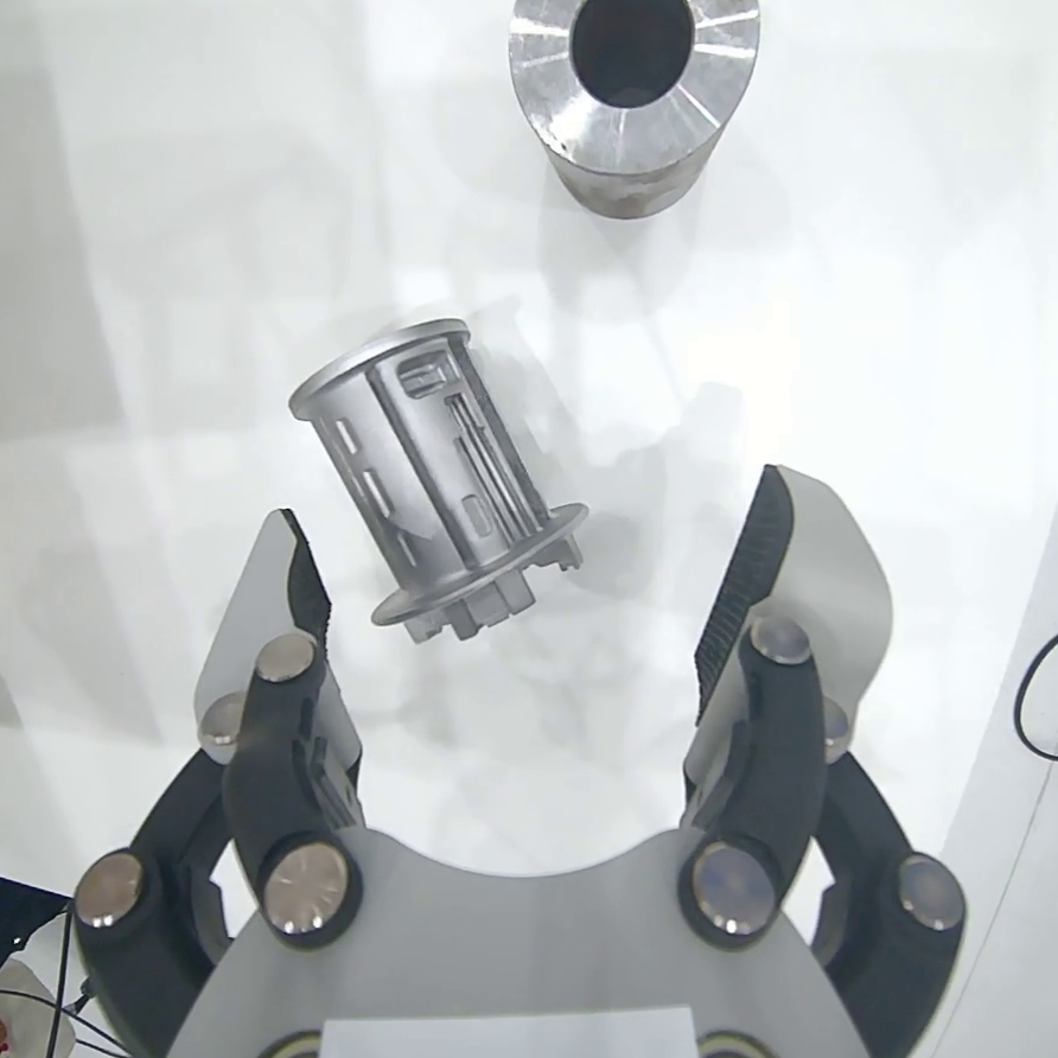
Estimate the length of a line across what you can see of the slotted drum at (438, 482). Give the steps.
Real size ≈ 6.5 cm
Edge pixels: (369, 344), (506, 617)
Size in the image = √((506 − 369)² + (617 − 344)²) = 305 px
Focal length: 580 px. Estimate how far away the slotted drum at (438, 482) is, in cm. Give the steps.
Distance = focal length × real size ÷ size in the image = 580 × 6.5 ÷ 305 = 12.4 cm
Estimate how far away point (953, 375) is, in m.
0.14
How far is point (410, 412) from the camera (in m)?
0.12
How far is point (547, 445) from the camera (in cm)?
16.1
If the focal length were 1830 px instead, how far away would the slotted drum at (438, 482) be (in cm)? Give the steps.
Distance = focal length × real size ÷ size in the image = 1830 × 6.5 ÷ 305 = 39.0 cm
